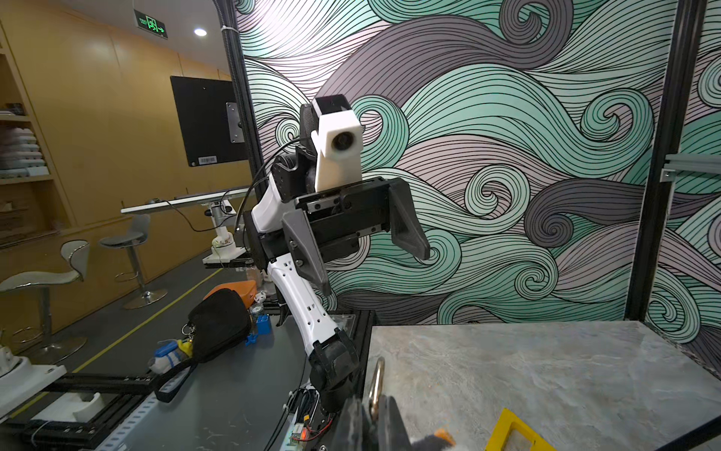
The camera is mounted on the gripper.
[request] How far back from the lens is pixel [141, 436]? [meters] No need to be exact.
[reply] Roughly 0.48 meters.
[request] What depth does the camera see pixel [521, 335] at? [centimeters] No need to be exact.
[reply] That's 69 centimeters.
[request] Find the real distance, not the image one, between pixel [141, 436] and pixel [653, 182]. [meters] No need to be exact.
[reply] Roughly 1.24 meters.
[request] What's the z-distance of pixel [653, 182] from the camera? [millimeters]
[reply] 623 millimeters from the camera.
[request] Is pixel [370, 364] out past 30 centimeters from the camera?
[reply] yes
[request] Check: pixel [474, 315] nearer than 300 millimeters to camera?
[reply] no
